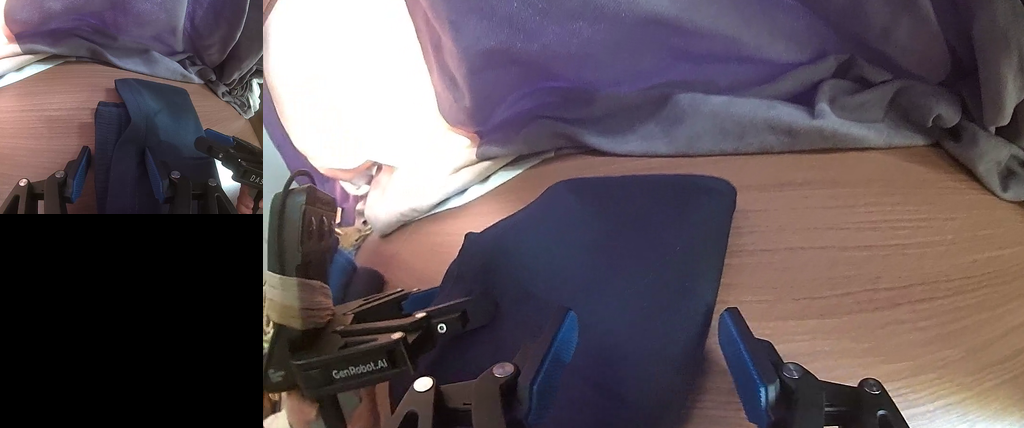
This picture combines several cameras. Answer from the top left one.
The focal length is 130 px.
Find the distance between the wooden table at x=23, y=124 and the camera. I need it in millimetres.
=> 104
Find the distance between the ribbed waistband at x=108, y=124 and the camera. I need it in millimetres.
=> 136
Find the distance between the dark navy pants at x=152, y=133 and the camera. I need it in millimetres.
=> 143
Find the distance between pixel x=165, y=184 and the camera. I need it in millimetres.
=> 69
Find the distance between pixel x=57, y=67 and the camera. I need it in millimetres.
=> 179
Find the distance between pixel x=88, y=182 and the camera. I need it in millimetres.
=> 99
